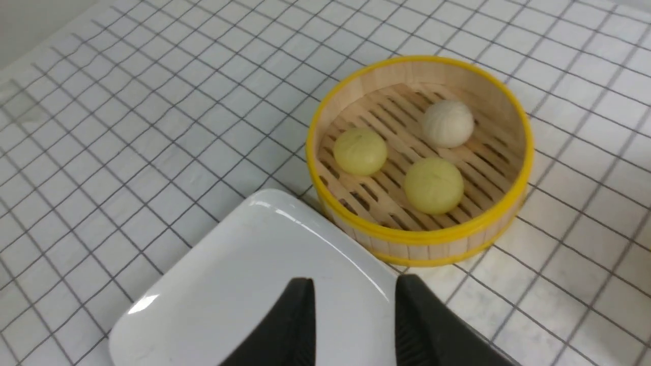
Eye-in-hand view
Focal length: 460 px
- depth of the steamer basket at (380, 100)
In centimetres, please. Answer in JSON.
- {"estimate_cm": 54.8}
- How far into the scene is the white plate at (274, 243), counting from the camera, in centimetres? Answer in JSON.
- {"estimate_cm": 49.7}
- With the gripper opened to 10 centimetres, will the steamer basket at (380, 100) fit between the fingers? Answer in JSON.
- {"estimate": false}
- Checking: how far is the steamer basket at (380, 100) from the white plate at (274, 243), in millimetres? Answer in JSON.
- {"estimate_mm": 209}
